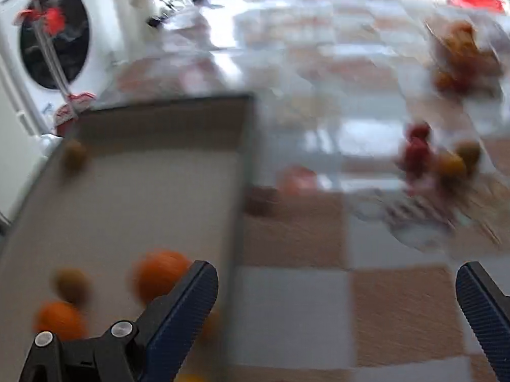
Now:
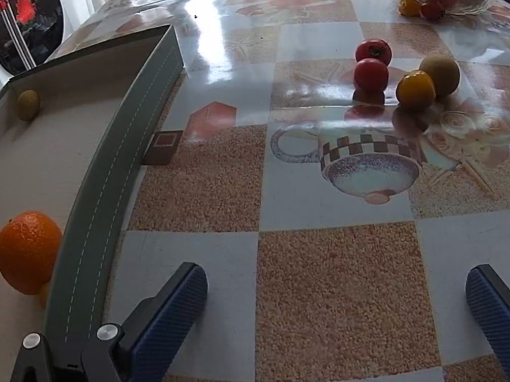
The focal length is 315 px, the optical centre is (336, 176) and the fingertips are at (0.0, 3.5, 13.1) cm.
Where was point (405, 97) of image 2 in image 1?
[443, 174]
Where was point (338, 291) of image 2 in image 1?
[401, 308]
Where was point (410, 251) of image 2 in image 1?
[446, 283]
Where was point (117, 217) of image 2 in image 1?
[236, 256]
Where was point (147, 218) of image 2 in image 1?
[258, 257]
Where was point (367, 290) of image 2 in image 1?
[419, 307]
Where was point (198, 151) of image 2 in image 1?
[289, 205]
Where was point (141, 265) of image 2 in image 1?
[262, 293]
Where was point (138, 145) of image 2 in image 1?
[243, 197]
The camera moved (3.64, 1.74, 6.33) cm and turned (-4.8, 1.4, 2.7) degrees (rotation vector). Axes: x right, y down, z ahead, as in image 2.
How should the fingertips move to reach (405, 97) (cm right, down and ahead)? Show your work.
Same point in image 1: (443, 174)
Lens distortion: small
Corrected for the turn = (443, 174) rotated by (4.8, -1.4, -2.7) degrees = (434, 143)
Parallax in y = 143 − 97 = 46 px
Pixels from centre = 143 − 176 = -33 px
Depth = (focal length × move down − pixels from centre × move ahead) / parallax = (315 × 1.74 − (-33) × 6.33) / 46 = (548.1 − (-208.89)) / 46 = 756.99 / 46 = 16.5 cm
Right of the camera ≈ 3.7 cm
Down from the camera ≈ -4.3 cm
Offset = (right, down, depth) − fingertips = (3.7, -4.3, 16.5) − (0.0, 3.5, 13.1) = (3.7, -7.8, 3.4) cm
Between the fingers? no
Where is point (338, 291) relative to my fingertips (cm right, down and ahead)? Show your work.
Same point in image 1: (401, 308)
Lens distortion: too large to triangulate
Depth by eye ≈ 11.2 cm
Right of the camera ≈ 0.1 cm
Down from the camera ≈ 4.3 cm
Offset = (right, down, depth) − fingertips = (0.1, 4.3, 11.2) − (0.0, 3.5, 13.1) = (0.1, 0.8, -1.9) cm
Between the fingers? yes
